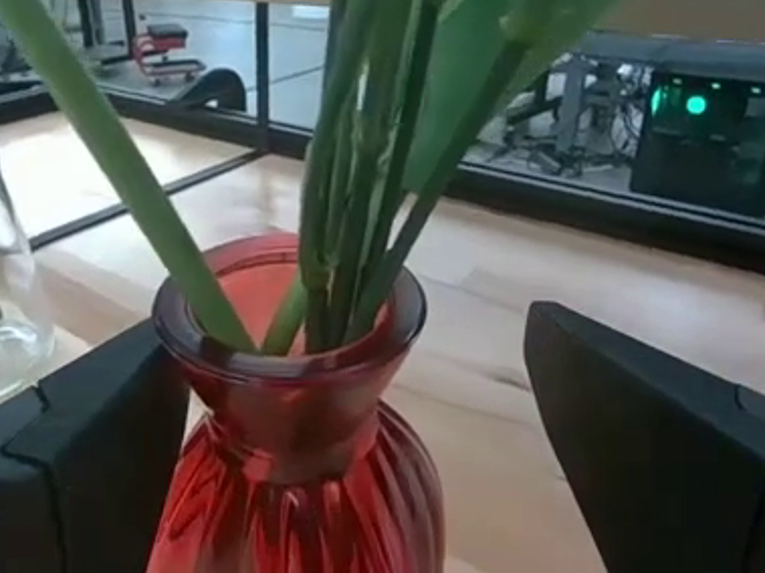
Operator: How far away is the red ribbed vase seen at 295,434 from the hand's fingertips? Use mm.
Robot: 23 millimetres.
